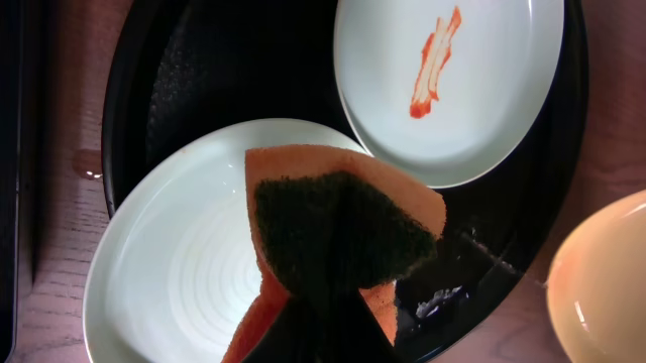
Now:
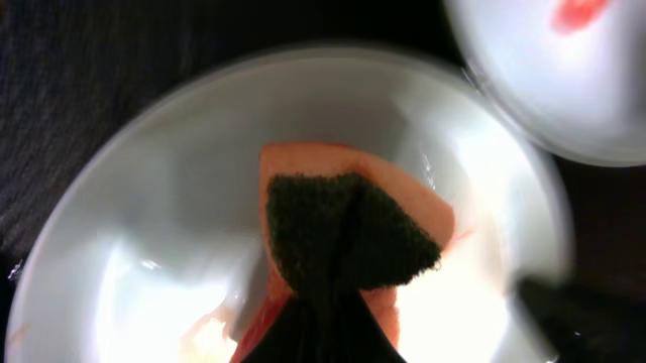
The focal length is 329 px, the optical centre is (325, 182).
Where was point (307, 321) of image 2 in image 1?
on the gripper
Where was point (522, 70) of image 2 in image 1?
[432, 120]
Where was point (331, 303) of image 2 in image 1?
on the gripper
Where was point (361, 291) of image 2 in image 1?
on the gripper
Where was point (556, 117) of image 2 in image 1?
[445, 148]
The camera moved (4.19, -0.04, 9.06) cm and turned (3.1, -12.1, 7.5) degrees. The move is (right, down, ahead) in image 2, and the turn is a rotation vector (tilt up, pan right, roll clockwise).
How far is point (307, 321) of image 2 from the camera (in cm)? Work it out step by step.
Same point in image 1: it moves with the camera, so can't triangulate
Estimated depth ≈ 7.1 cm
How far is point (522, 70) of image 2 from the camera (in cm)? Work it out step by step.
Same point in image 1: (432, 120)
Lens distortion: small
Corrected for the turn = (432, 120) rotated by (-3.1, 12.1, -7.5) degrees = (505, 114)
Disparity in y = 114 - 70 = 44 px
Pixels from centre = 114 - 182 = -68 px
Depth = (focal length × move down - pixels from centre × move ahead) / disparity = (329 × (-0.04) - (-68) × 9.06) / 44 = (-13.16 - (-616.08)) / 44 = 602.92 / 44 = 13.7 cm
